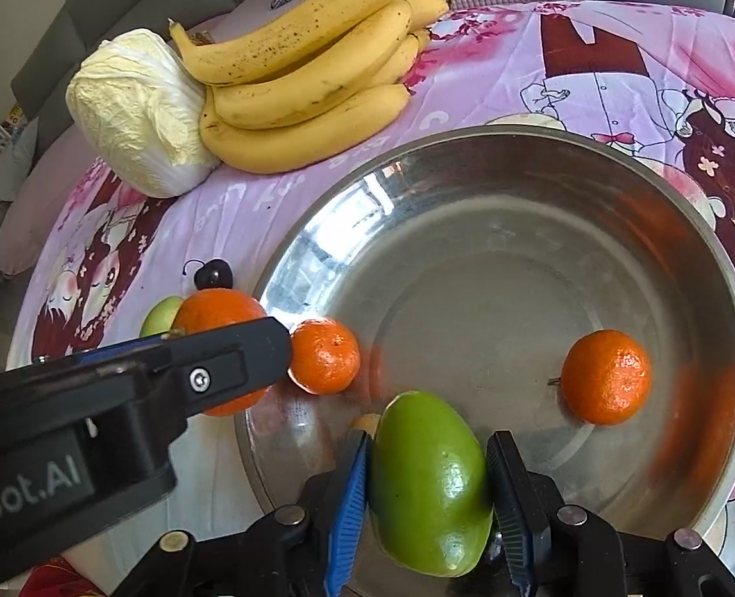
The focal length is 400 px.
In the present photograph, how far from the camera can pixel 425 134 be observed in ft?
0.810

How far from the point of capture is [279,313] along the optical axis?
0.208 metres

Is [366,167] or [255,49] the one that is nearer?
[366,167]

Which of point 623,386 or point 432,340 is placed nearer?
point 623,386

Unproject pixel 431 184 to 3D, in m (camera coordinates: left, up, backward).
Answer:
(-0.034, 0.064, -0.211)

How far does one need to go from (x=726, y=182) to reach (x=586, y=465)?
0.178 metres

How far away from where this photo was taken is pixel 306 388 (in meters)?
0.181

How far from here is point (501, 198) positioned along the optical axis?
201 millimetres

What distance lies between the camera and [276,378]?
0.355 feet

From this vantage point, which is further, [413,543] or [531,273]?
[531,273]

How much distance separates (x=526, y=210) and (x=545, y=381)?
91mm

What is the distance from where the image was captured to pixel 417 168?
0.207m

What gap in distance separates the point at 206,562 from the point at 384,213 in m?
0.190

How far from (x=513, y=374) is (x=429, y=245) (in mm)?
84

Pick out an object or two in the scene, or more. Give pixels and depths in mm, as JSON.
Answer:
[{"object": "green fruit", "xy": [431, 485], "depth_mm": 91}]

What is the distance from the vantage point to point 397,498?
0.093m

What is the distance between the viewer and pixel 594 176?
16.4cm

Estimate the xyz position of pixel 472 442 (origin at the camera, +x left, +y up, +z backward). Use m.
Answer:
(-0.029, -0.040, -0.102)
